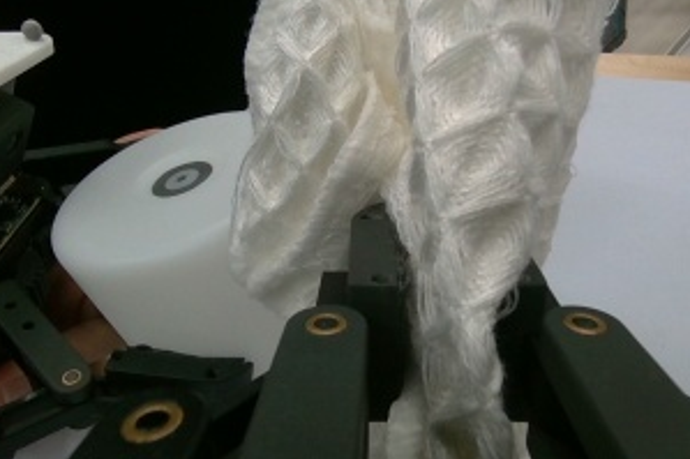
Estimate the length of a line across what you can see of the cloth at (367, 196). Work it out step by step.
Real span ≈ 6.1 cm
Opposite edges: (239, 175), (553, 227)
Apparent span = √((553 - 239)² + (227 - 175)²) = 318 px
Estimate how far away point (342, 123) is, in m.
0.091
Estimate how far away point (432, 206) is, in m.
0.077
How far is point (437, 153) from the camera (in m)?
0.077
